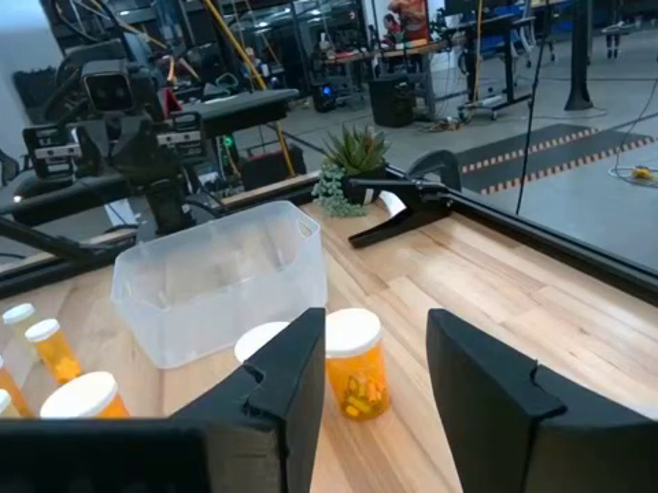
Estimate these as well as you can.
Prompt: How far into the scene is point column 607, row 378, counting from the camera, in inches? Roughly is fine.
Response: 12 inches

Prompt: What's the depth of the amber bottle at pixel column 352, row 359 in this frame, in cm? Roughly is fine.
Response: 28 centimeters

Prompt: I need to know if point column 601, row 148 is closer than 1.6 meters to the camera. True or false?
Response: false

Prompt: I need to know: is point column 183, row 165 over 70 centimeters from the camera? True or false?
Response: false

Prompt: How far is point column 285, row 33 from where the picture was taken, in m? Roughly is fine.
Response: 4.44 meters

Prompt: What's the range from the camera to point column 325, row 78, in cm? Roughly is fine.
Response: 472 centimeters

